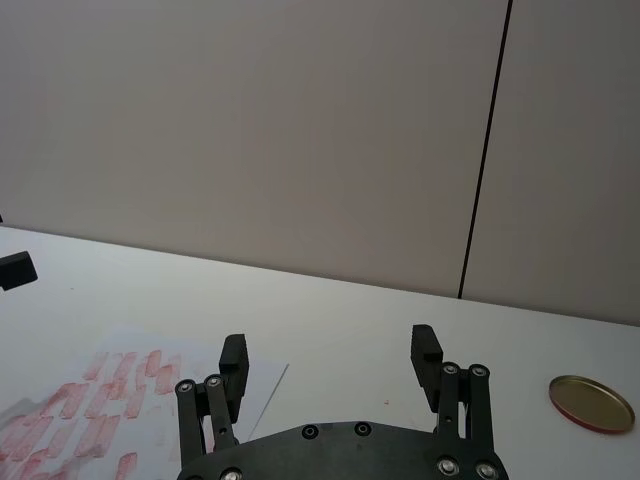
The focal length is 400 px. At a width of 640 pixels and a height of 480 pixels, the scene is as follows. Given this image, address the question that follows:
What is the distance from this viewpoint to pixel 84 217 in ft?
2.248

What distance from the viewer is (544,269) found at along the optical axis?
1.567ft

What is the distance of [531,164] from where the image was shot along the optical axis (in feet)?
1.445

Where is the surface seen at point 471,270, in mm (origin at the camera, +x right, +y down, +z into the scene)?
(196, 39, 506)

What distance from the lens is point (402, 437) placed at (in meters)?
0.102

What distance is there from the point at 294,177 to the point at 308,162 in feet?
0.098

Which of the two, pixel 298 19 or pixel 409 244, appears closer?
pixel 298 19

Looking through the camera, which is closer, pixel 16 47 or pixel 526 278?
pixel 526 278

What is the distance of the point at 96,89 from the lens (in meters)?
0.578

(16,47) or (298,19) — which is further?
(16,47)

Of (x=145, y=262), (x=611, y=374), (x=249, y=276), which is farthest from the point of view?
(x=145, y=262)

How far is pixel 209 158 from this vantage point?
0.567 m

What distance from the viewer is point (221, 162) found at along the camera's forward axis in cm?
56.3

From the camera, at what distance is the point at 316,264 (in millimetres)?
575

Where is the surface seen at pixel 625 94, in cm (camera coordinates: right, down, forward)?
(30.7, -14.6, 39.1)

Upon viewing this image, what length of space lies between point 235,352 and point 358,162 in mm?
383

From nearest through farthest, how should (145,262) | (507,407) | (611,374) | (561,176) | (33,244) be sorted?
(507,407) → (611,374) → (561,176) → (145,262) → (33,244)

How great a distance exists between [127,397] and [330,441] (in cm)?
33.1

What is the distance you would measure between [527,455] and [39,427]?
0.405 meters

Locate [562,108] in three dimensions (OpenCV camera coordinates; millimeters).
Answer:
(257, -139, 412)

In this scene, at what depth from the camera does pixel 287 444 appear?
0.335 ft

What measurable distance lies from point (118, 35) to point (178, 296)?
36.7 cm

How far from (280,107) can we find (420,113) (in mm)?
177
